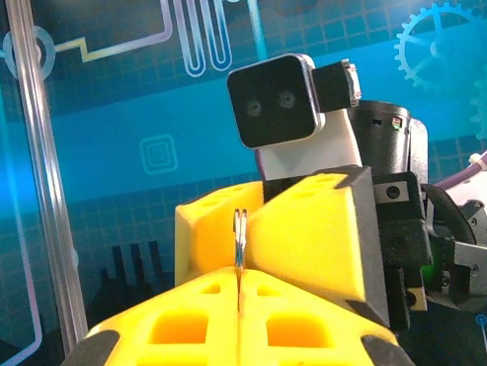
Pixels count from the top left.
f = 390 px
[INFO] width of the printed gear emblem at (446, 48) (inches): 5.5
